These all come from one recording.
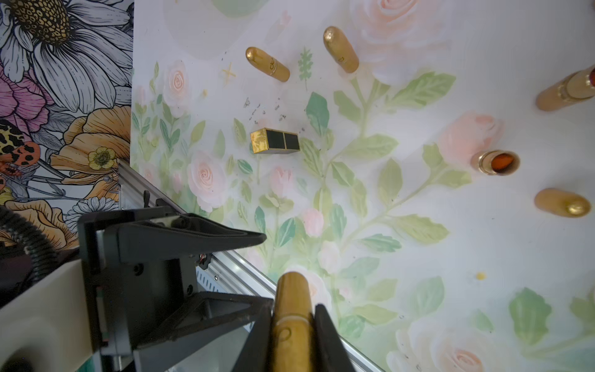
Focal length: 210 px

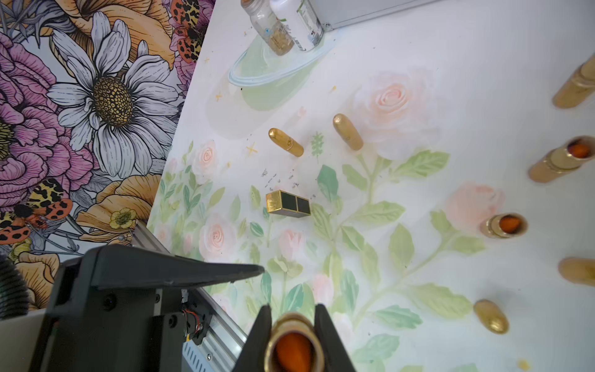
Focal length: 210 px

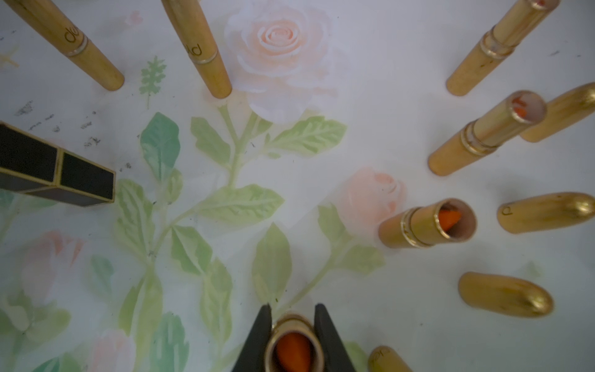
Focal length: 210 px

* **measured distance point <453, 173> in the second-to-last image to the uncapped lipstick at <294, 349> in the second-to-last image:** 25 cm
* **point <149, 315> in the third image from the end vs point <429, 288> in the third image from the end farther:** point <429, 288> in the third image from the end
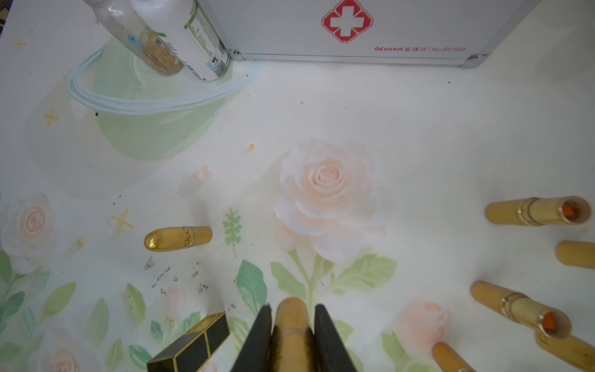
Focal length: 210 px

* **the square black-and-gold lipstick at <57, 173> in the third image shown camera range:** 12 cm
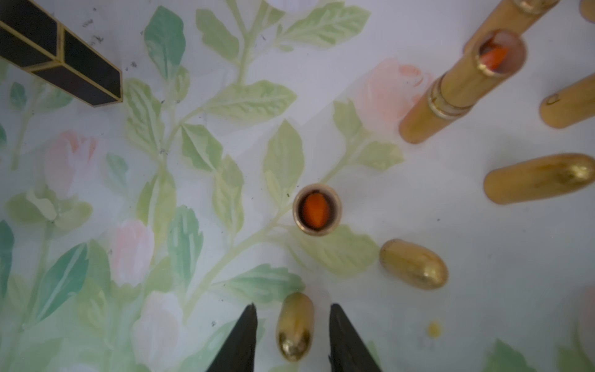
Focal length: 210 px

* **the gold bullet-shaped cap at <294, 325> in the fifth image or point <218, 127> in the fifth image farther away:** point <218, 127> in the fifth image
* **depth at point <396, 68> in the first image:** 22 cm
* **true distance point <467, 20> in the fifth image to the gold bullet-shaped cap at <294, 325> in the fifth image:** 20 cm
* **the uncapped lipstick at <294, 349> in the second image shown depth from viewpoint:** 7 cm
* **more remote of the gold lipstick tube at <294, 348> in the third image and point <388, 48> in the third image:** point <388, 48> in the third image
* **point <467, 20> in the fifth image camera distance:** 13 cm
